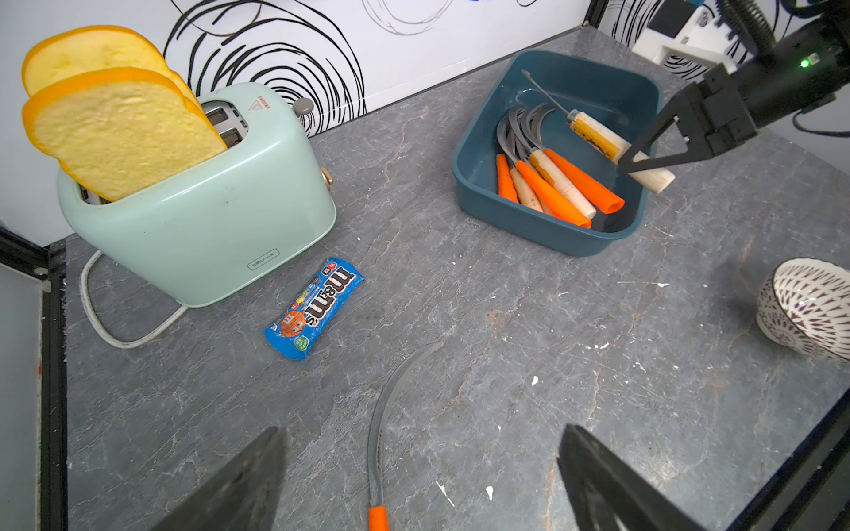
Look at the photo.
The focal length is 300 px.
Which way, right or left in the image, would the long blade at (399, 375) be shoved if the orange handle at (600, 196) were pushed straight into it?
Left.
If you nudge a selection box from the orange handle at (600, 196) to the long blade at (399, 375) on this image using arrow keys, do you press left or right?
Left.
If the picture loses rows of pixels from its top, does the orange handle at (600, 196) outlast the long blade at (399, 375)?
No.
